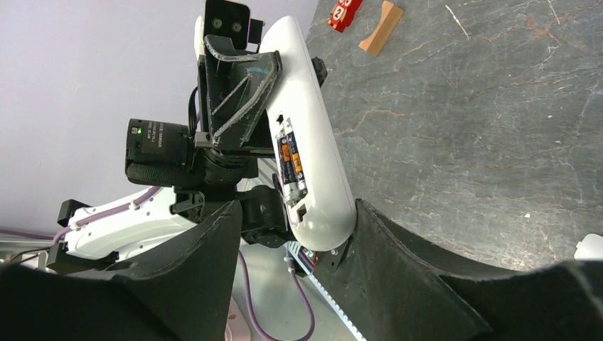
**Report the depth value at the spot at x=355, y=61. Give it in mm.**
539 millimeters

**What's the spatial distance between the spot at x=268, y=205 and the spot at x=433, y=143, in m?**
0.245 meters

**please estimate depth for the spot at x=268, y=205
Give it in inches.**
18.3 inches

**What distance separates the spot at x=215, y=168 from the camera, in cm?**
30.6 centimeters

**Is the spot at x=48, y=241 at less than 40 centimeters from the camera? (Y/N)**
N

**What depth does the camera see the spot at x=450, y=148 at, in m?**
0.367 meters

